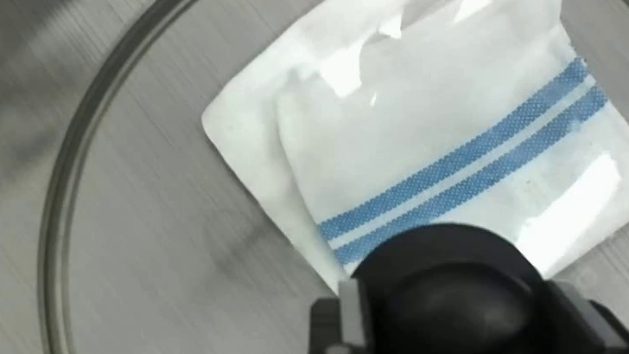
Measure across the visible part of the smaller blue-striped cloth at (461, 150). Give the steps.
Real size ≈ 14.6 cm
Endpoints: (317, 223), (595, 83)
Size in the image = sqrt((595 - 317)^2 + (223 - 83)^2) = 311 px
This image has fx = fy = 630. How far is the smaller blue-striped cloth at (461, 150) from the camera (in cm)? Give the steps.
Distance = focal length * real size / size in the image = 630 * 14.6 / 311 = 29.6 cm
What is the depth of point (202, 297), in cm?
34.9
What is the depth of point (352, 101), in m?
0.302
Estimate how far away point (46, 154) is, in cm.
36.4
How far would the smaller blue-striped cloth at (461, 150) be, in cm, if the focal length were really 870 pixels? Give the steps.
Distance = focal length * real size / size in the image = 870 * 14.6 / 311 = 40.8 cm
